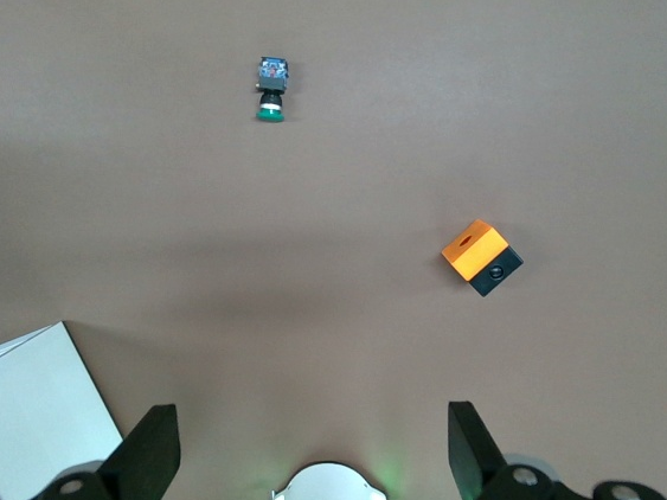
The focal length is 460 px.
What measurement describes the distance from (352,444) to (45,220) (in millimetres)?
587

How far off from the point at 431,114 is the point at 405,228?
16.4 cm

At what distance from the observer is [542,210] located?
25.68 inches

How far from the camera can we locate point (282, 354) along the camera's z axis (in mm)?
717

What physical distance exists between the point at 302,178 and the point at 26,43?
42.2 cm

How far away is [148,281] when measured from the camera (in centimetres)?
70.0

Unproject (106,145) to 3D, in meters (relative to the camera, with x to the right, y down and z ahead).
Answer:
(-0.326, -0.150, 0.658)

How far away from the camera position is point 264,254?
2.243 feet

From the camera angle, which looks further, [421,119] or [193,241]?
[193,241]

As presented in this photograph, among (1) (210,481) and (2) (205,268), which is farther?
(1) (210,481)

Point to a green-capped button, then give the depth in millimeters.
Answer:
(271, 87), 607 millimeters

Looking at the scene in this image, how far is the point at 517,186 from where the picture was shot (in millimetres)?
647

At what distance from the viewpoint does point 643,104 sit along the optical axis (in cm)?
61.5

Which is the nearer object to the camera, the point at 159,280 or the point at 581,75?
the point at 581,75

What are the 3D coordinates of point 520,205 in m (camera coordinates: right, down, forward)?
(0.270, -0.064, 0.652)

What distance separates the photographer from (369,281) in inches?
27.01

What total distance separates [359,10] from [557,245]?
1.426 feet

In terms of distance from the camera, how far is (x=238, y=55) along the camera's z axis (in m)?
0.62
